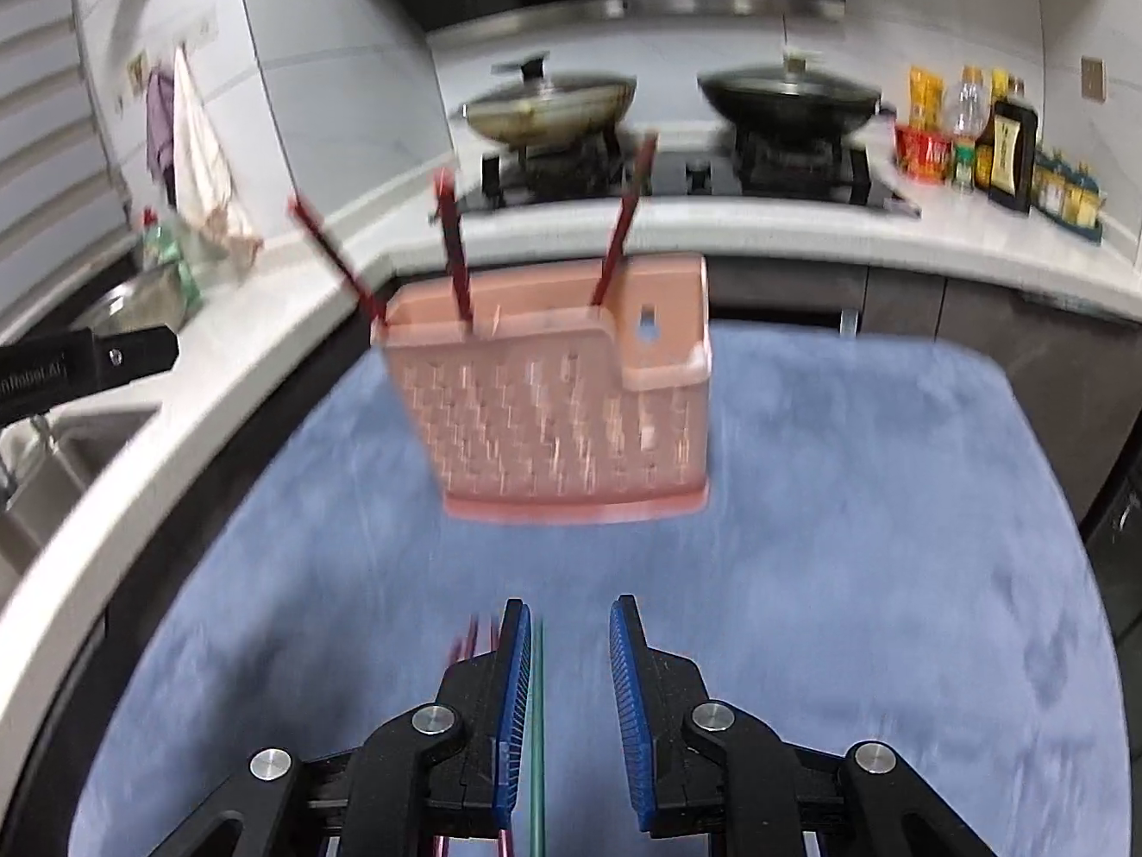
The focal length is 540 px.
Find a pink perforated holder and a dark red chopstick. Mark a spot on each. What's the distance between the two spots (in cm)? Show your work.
Pink perforated holder: pixel (561, 413), depth ≈ 29.6 cm
Dark red chopstick: pixel (605, 280), depth ≈ 28.5 cm
Gap across the image ≈ 7.9 cm
Depth gap = 29.6 - 28.5 = 1.1 cm
Distance = sqrt(gap across the image^2 + depth gap^2) = sqrt(7.9^2 + 1.1^2) = 8.0 cm
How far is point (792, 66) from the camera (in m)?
0.603
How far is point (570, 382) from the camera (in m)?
0.279
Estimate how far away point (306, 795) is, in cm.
6.3
